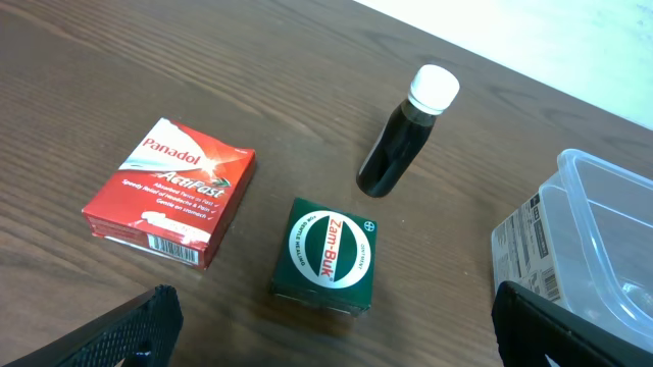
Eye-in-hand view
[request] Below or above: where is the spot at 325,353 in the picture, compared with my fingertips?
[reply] Below
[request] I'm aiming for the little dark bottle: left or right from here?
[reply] Right
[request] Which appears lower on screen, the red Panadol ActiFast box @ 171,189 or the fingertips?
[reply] The fingertips
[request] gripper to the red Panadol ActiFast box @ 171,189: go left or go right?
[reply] Left
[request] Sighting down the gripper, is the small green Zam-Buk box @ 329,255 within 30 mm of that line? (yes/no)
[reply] No
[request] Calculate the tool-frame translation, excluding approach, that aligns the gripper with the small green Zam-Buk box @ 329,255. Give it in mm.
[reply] Right: 1 mm / down: 63 mm
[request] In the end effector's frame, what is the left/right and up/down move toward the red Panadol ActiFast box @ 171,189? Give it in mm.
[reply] Left: 96 mm / down: 20 mm
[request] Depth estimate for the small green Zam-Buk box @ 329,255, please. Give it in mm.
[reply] 213 mm
